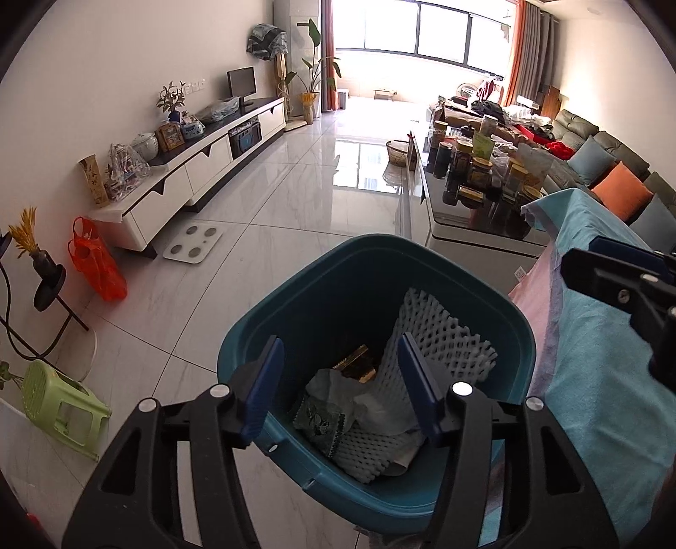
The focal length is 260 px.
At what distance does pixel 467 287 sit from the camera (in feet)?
0.662

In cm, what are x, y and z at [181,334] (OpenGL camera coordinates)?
(-61.1, -23.5, -83.9)

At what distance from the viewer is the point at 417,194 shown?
44.19 inches

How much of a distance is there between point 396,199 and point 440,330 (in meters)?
1.403

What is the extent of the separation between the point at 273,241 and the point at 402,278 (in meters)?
1.067

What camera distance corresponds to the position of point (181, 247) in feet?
3.827

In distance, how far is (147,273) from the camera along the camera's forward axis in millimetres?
1038

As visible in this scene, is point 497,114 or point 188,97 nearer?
point 188,97

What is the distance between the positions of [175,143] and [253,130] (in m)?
0.755

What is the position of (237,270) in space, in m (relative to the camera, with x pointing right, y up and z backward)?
(-0.454, 0.014, -1.080)

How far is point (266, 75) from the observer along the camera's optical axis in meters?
2.189

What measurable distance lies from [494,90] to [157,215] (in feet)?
12.679

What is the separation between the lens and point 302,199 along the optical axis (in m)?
1.485

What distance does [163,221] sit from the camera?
1107 mm

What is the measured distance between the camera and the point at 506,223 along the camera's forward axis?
73.0 centimetres

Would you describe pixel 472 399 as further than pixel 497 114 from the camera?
No

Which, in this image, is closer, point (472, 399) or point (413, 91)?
point (472, 399)

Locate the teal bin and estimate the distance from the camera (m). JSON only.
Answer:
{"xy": [271, 304], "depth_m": 0.188}
